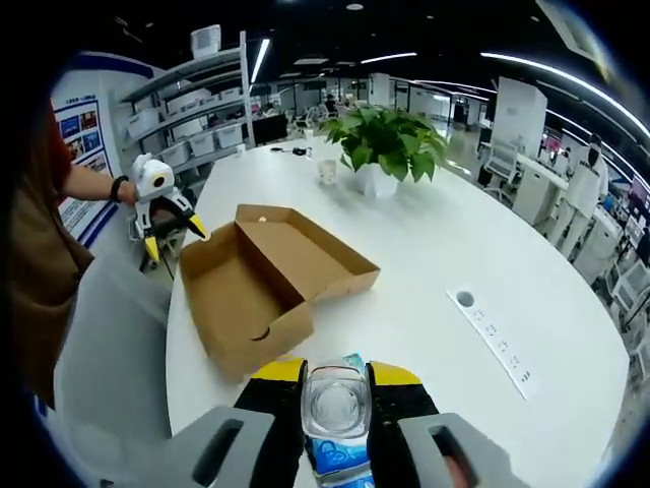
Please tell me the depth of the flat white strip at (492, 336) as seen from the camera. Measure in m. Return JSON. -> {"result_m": 0.309}
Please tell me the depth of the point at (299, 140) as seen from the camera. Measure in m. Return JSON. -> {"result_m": 1.444}
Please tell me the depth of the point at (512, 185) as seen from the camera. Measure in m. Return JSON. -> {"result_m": 2.046}
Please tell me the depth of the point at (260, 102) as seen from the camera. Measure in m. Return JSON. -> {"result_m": 4.480}
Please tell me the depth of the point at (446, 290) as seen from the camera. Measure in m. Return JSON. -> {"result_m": 0.395}
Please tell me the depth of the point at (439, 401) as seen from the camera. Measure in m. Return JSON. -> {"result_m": 0.243}
